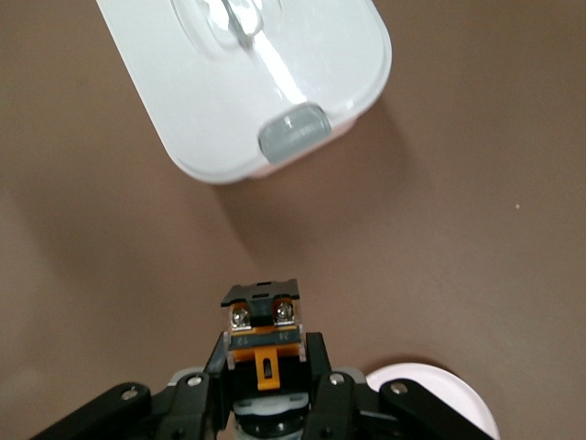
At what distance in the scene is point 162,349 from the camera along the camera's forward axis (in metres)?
0.499

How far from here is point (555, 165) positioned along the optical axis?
433mm

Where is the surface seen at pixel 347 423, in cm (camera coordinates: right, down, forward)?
(1.3, 5.1, 8.8)

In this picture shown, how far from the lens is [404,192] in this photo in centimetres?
46.0

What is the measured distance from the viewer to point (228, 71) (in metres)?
0.341

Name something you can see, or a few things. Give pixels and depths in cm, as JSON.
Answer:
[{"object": "orange switch", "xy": [263, 331], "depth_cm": 12.6}]

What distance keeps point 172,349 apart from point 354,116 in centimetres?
39.6

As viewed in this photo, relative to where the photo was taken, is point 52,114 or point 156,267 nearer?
point 156,267

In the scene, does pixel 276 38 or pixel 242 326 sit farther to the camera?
pixel 276 38

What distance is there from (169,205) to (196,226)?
0.167ft

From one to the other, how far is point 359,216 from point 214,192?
0.666 ft

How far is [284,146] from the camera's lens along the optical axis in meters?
0.326

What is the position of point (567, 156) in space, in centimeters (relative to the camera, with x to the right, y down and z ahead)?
(33.5, -8.0, 43.2)

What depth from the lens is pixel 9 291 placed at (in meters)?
0.542

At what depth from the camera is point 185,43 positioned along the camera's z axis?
350mm

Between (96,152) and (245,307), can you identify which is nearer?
(245,307)

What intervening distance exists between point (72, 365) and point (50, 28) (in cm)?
51.8

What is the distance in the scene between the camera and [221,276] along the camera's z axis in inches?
19.34
